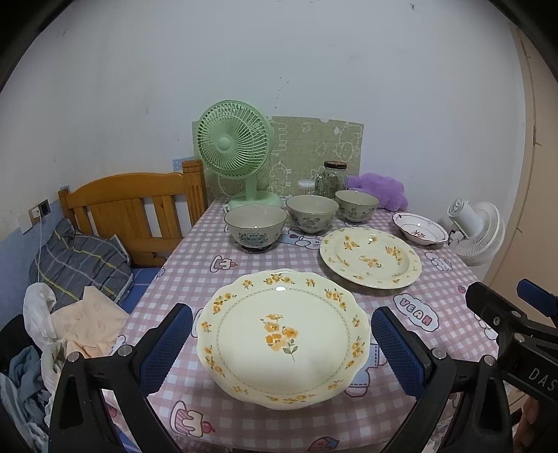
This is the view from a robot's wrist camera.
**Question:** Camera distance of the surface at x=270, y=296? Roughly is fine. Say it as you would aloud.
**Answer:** Thirty-two centimetres

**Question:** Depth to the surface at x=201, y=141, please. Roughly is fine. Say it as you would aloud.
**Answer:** Forty-eight centimetres

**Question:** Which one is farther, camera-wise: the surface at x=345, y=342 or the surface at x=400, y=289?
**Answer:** The surface at x=400, y=289

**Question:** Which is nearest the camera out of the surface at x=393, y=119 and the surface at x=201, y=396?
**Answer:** The surface at x=201, y=396

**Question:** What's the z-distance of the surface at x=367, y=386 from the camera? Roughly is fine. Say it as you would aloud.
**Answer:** Twenty centimetres

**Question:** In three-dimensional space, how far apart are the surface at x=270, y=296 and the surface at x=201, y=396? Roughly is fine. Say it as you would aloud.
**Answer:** Eighteen centimetres

